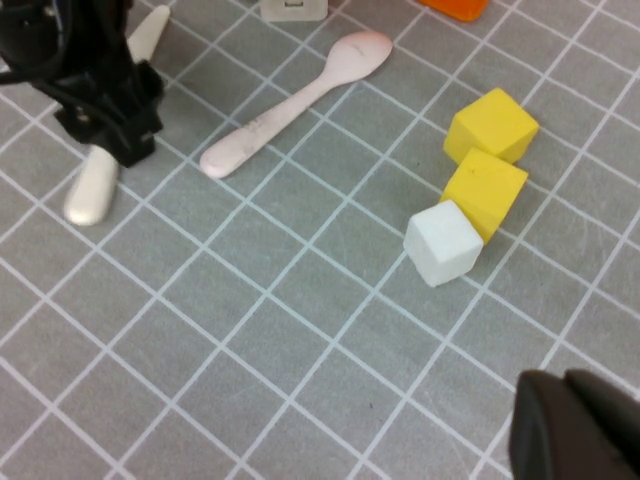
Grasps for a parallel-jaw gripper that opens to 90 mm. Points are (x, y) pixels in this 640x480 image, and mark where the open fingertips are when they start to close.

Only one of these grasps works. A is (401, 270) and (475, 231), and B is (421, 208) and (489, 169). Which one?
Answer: A

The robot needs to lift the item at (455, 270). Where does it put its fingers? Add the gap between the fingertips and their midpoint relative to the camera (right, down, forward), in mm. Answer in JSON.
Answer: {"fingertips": [[392, 273], [473, 218]], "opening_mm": 63, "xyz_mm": [68, -5, 360]}

